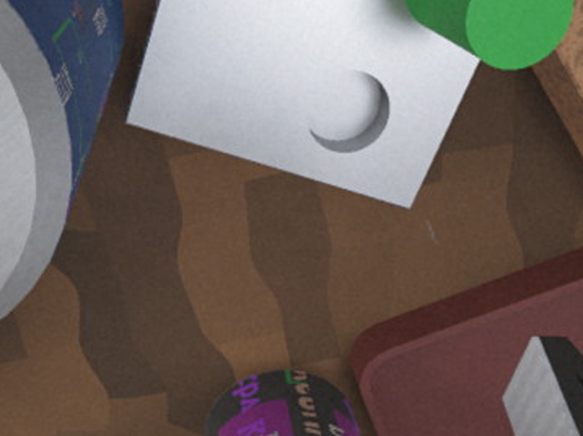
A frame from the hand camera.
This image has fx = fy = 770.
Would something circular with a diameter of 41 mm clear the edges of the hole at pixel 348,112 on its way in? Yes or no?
No
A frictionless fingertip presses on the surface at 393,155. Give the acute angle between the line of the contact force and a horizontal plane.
Around 90°
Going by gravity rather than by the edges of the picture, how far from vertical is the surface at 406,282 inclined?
Around 90°
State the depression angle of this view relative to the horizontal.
Around 66°
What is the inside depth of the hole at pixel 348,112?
Around 11 mm
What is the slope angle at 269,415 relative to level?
Around 90°
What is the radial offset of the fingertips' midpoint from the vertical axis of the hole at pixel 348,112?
Around 43 mm
